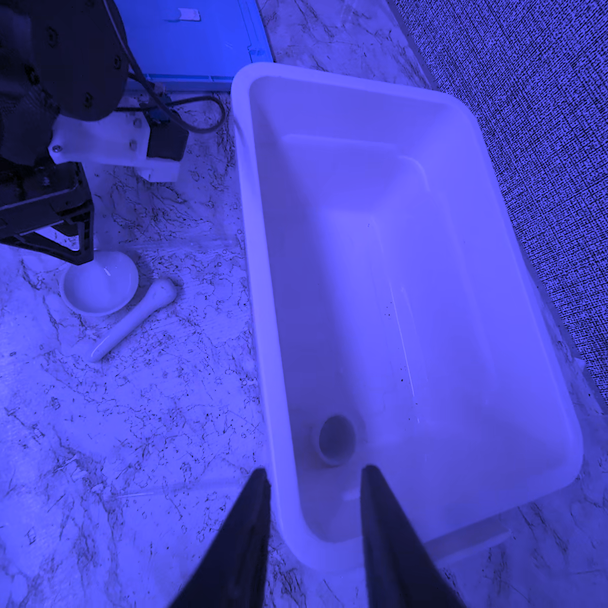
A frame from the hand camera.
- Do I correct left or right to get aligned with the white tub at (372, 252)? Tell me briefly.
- My answer: right.
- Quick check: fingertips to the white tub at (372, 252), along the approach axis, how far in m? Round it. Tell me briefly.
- 0.37 m forward.
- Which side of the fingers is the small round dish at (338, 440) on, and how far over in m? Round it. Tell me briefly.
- 0.02 m right, roughly.
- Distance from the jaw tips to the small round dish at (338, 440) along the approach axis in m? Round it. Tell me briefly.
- Close to 0.18 m.
